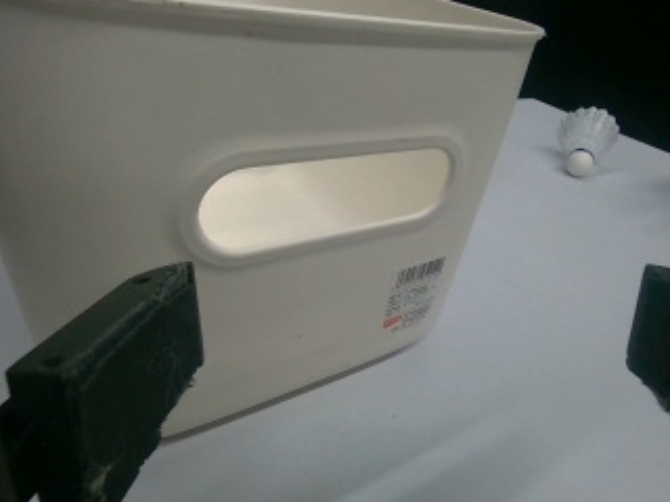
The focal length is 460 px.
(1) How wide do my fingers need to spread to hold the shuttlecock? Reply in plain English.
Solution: It measures about 2.2 in.
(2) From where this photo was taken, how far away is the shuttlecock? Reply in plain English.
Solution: It's roughly 18.9 in from the lens.
